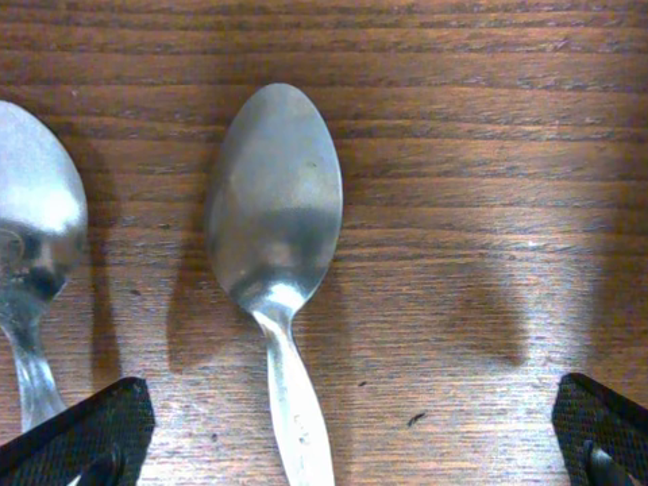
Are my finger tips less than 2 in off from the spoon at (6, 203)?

No.

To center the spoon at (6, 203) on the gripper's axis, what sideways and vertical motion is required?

Left: 2.6 in / up: 1.7 in.

